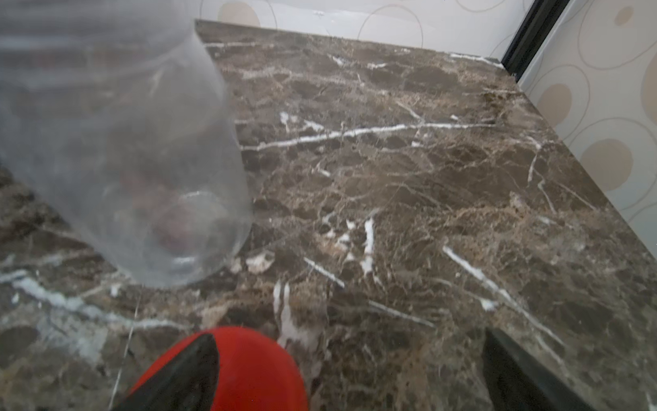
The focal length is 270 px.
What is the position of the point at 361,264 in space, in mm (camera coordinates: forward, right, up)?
(176, 22, -35)

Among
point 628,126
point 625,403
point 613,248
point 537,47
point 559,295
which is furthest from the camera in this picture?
point 537,47

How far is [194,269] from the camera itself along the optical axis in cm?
15.2

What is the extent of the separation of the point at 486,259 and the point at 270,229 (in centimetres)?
15.2

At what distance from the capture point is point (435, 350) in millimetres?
150

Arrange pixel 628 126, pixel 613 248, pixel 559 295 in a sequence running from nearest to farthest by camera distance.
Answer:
pixel 559 295 → pixel 613 248 → pixel 628 126

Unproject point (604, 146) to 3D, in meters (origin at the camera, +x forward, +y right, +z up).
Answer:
(0.288, 0.325, 0.065)

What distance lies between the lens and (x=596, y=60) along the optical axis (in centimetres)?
29.7

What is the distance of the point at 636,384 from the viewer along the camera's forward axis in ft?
0.481

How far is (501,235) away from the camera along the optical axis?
19.7cm

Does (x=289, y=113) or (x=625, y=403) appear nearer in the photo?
(x=625, y=403)

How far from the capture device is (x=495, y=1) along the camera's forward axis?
35.6 cm

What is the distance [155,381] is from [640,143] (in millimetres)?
427

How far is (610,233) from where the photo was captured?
0.207m

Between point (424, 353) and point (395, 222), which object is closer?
point (424, 353)

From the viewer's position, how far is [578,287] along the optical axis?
0.178 metres

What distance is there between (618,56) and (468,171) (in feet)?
0.811

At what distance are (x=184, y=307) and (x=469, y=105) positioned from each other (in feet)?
1.057

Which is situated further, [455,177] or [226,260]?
[455,177]

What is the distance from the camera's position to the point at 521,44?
14.76 inches

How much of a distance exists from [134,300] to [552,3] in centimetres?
53.8

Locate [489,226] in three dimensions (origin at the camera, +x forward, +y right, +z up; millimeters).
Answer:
(201, 126, -15)

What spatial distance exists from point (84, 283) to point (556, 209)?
13.10 inches
